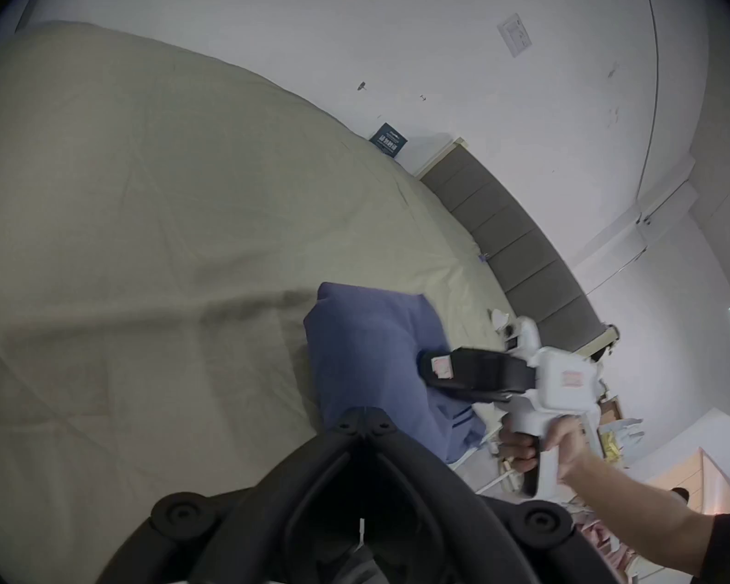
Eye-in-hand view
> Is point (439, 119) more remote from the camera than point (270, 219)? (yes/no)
Yes.
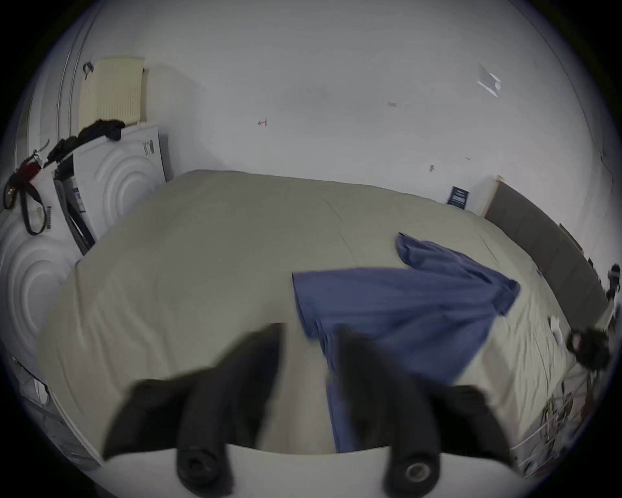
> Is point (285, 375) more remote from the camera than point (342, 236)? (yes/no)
No.
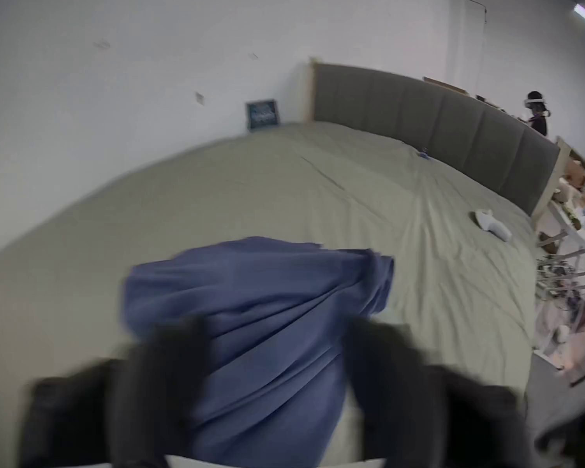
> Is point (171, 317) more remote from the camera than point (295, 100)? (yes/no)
No.
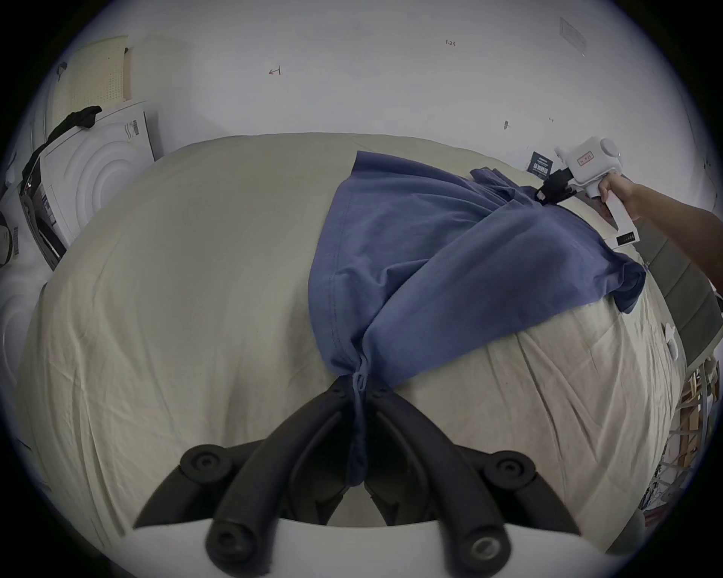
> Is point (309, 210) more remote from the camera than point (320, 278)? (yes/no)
Yes.
